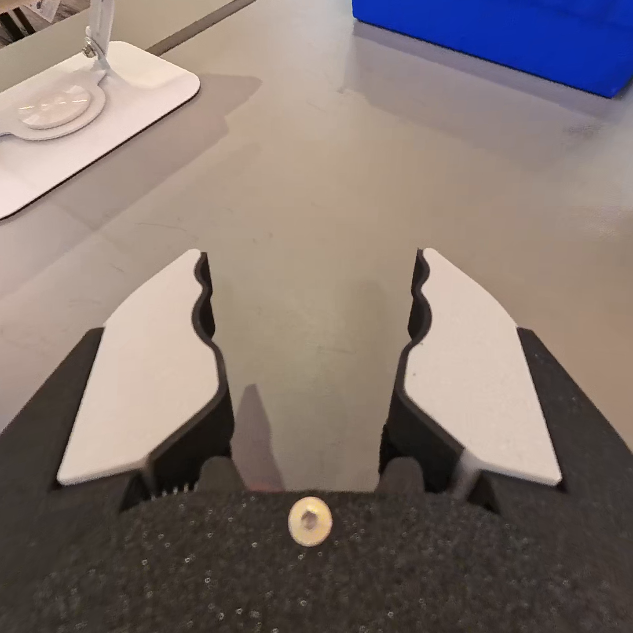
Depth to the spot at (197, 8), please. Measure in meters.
0.387m

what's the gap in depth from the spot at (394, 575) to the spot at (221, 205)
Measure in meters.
0.202m

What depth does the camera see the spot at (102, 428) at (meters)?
0.068m

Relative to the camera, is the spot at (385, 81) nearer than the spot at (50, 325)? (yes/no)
No

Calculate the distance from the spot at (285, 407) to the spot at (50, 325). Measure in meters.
0.154m

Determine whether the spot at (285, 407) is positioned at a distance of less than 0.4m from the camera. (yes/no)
Yes

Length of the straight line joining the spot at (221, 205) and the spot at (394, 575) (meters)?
0.245m

